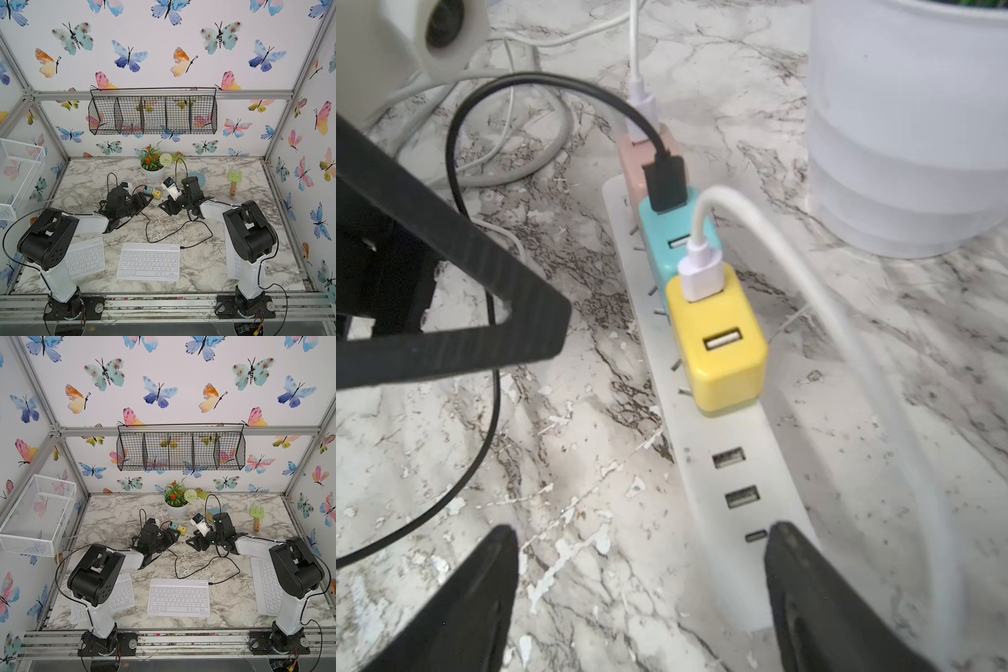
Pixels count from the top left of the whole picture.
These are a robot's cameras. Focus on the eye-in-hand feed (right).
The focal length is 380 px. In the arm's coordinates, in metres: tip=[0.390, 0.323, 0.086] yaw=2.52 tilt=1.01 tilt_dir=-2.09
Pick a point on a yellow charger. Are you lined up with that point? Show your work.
Yellow charger: at (723, 343)
Going straight down, the gripper lands at: (663, 559)
Gap right in the picture ≈ 0.029 m
Gap up in the picture ≈ 0.056 m
Picture right, in the arm's axes = (cos(yaw), sin(yaw)) = (cos(2.52), sin(2.52)) = (-0.813, 0.582)
Picture up, in the arm's axes = (-sin(yaw), cos(yaw)) = (-0.582, -0.813)
Move = gap right × picture right + gap up × picture up = 0.029 × (-0.813, 0.582) + 0.056 × (-0.582, -0.813) = (-0.056, -0.029) m
Target = tip + move = (0.390, 0.323) + (-0.056, -0.029) = (0.334, 0.294) m
Length of the move = √((-0.056)² + (-0.029)²) = 0.063 m
Lined up (within 0.02 m)? 0.063 ≥ 0.02, so no
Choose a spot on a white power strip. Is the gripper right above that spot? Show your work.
White power strip: at (761, 460)
Going straight down, the gripper lands at: (663, 559)
Gap right in the picture ≈ 0.043 m
Gap up in the picture ≈ 0.032 m
Picture right, in the arm's axes = (cos(yaw), sin(yaw)) = (cos(2.52), sin(2.52)) = (-0.813, 0.582)
Picture up, in the arm's axes = (-sin(yaw), cos(yaw)) = (-0.582, -0.813)
Move = gap right × picture right + gap up × picture up = 0.043 × (-0.813, 0.582) + 0.032 × (-0.582, -0.813) = (-0.054, -0.001) m
Target = tip + move = (0.390, 0.323) + (-0.054, -0.001) = (0.336, 0.322) m
Length of the move = √((-0.054)² + (-0.001)²) = 0.054 m
Lined up (within 0.02 m)? 0.054 ≥ 0.02, so no
